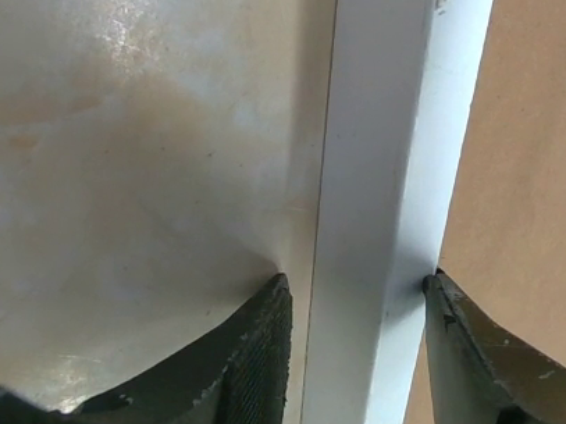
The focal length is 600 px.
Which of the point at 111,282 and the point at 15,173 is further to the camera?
the point at 111,282

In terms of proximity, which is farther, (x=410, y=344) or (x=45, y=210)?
(x=410, y=344)

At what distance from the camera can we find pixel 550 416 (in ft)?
0.202

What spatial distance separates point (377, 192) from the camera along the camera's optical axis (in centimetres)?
13.2

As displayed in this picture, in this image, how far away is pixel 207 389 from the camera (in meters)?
0.080

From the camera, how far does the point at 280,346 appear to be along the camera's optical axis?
12.8cm

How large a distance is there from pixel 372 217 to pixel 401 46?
0.040 m

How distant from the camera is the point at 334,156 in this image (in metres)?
0.138

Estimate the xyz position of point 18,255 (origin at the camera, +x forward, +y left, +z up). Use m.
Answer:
(0.108, 0.044, -0.007)

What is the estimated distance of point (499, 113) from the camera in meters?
0.165

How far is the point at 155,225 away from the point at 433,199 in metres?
0.059

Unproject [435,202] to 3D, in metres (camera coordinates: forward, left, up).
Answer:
(0.132, -0.035, 0.002)

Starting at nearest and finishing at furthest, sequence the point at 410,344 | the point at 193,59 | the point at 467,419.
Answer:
the point at 467,419, the point at 193,59, the point at 410,344

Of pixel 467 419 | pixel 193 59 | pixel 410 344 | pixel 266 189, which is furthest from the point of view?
pixel 410 344

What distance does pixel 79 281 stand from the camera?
0.117 meters

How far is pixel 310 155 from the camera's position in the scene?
139 millimetres

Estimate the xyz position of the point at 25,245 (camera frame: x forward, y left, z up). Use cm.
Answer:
(10.8, 4.3, -0.6)

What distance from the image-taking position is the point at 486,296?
0.700 ft

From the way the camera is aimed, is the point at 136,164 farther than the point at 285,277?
No

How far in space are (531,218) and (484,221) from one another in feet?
0.109

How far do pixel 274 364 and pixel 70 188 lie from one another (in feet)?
0.162

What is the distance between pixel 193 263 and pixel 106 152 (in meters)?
0.034

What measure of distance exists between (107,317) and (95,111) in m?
0.043
